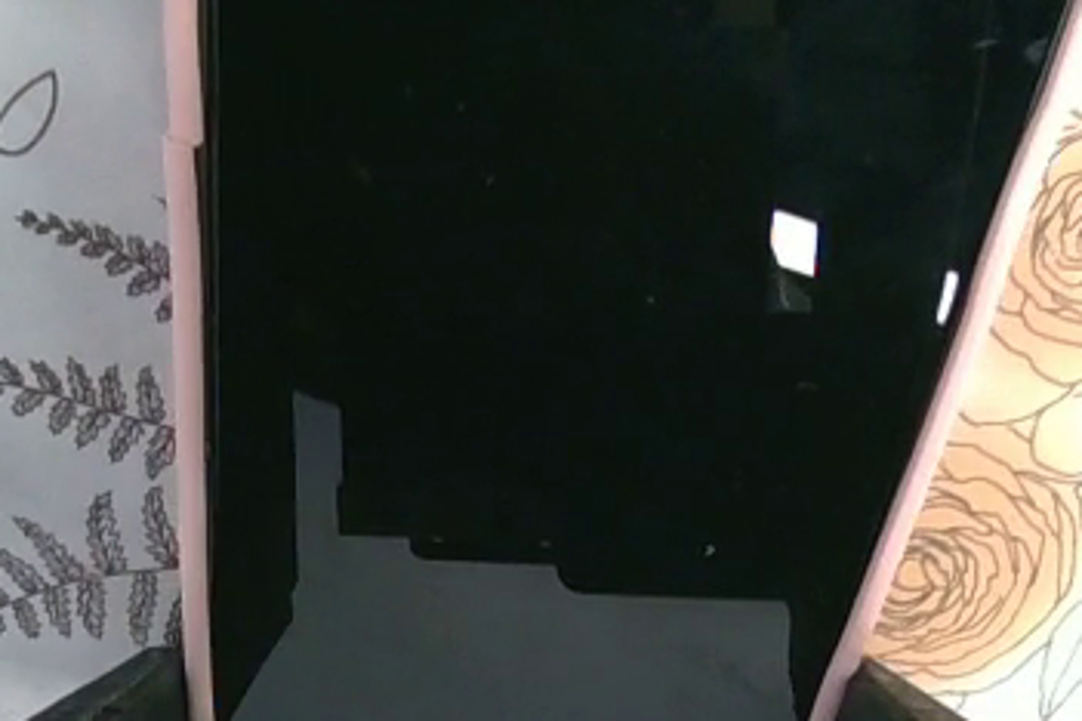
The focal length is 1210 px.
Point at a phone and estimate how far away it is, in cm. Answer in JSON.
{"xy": [611, 158], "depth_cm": 10.6}
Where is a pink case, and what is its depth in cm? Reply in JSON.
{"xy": [171, 47], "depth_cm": 10.2}
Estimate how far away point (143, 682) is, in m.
0.128
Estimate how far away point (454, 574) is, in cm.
12.8
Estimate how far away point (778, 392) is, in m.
0.117
